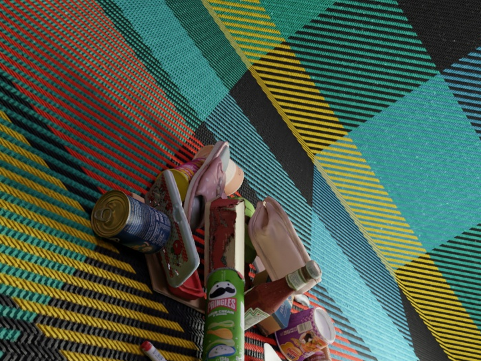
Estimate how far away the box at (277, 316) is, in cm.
131.2
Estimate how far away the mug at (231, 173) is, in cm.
147.5
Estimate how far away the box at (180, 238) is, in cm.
104.1
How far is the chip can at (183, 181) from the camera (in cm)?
127.7
